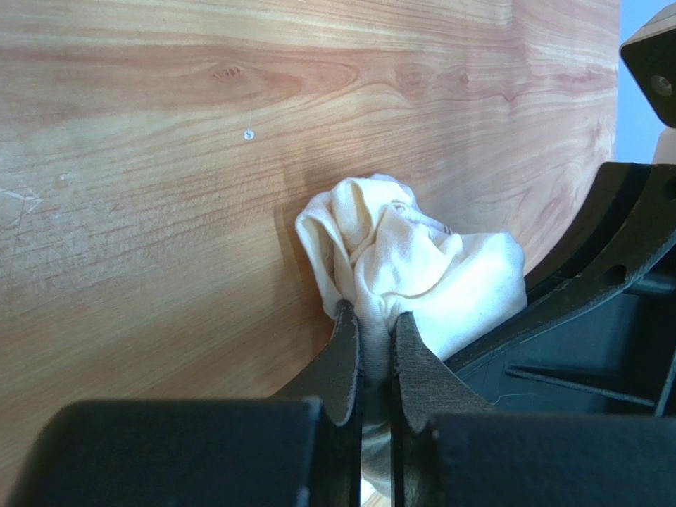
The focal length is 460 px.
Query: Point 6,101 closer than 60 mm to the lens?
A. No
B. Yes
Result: A.
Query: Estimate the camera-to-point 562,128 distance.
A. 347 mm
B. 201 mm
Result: A.
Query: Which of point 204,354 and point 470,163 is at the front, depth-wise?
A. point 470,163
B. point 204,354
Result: B.
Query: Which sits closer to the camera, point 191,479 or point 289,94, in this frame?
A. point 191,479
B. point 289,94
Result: A.
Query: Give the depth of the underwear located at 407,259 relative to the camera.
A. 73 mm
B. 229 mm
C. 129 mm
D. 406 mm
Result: C.
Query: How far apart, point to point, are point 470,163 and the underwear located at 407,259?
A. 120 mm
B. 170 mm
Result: A.
